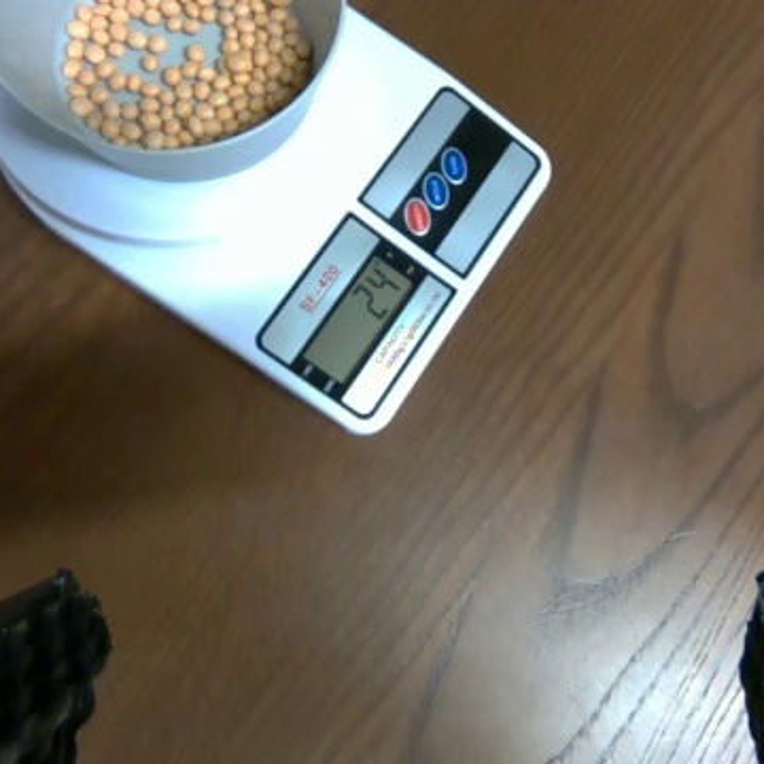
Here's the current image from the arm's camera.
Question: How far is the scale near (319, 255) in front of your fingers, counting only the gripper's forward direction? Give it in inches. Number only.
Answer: 7.9

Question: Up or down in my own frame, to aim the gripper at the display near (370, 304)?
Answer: down

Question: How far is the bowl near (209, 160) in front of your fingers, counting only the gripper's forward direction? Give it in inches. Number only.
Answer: 6.5

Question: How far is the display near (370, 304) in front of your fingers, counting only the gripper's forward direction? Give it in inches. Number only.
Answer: 7.7

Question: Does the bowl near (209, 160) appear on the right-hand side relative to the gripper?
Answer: No

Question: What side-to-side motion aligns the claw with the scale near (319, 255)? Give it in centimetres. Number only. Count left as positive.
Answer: 4.4

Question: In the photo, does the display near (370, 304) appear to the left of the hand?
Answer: Yes

